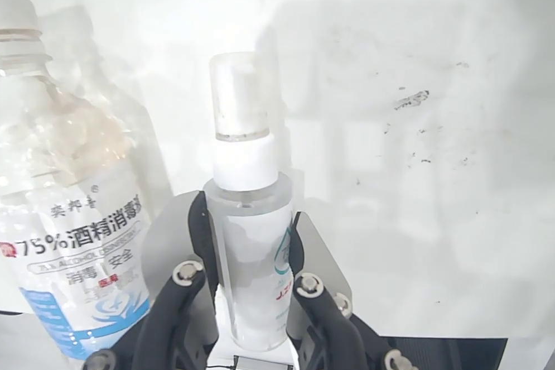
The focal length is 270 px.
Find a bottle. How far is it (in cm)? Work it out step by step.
Position in the image: (247, 193)
Opposite edges: (209, 209), (292, 193)
Size in pixels = √((292 − 209)² + (209 − 193)²) = 85 px
Real size ≈ 3.5 cm
Depth = focal length × real size ÷ size in pixels = 270 × 3.5 ÷ 85 = 11.1 cm
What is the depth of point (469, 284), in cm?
14.3
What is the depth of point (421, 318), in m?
0.16
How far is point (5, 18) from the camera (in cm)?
8.2
